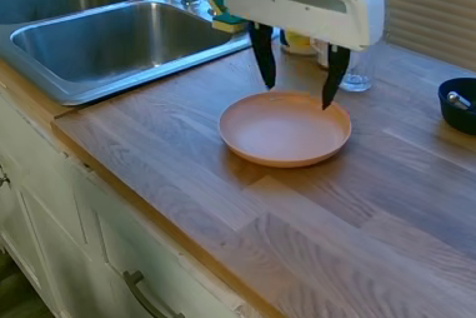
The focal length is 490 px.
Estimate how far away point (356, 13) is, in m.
0.499
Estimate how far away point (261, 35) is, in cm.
60.5
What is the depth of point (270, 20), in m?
0.575
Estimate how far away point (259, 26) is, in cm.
60.0
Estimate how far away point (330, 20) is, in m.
0.525
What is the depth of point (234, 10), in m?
0.601
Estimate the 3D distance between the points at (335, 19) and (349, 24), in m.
0.017
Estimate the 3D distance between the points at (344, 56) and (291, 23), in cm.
7.1
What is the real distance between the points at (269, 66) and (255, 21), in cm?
6.1
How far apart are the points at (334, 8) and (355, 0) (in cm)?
3.1
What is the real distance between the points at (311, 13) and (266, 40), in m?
0.087
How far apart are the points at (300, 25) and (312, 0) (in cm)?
3.4
